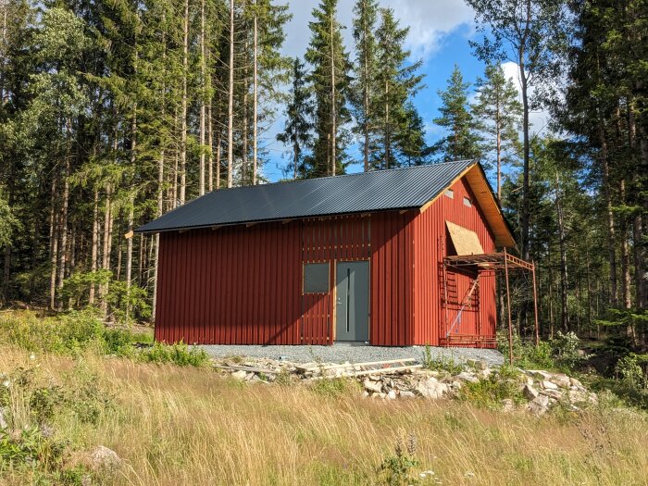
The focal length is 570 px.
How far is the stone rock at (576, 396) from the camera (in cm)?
1027.0
